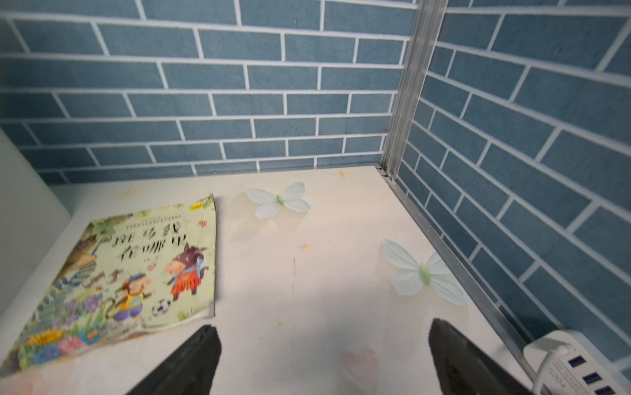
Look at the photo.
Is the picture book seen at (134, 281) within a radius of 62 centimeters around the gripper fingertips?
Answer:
yes
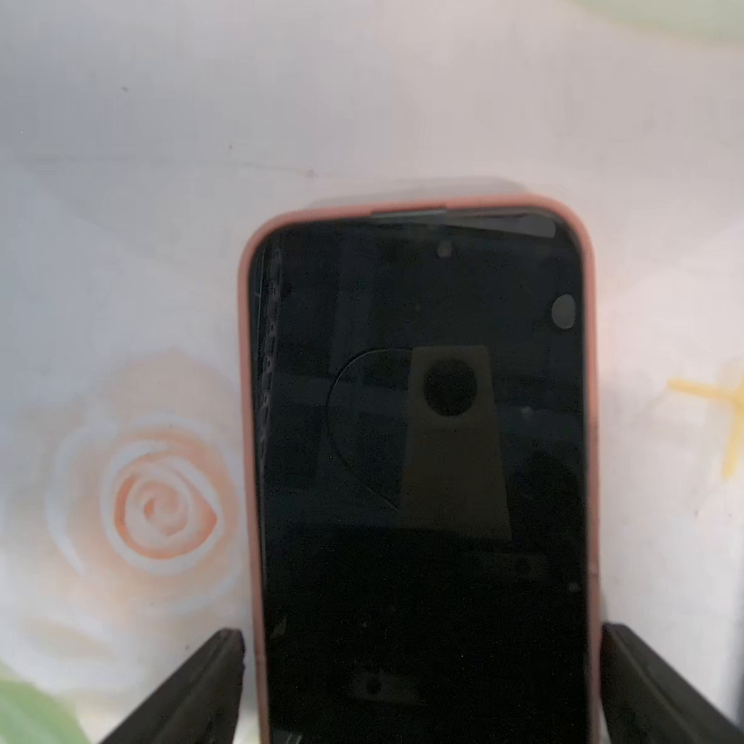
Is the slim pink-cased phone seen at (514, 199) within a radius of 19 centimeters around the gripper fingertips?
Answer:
yes
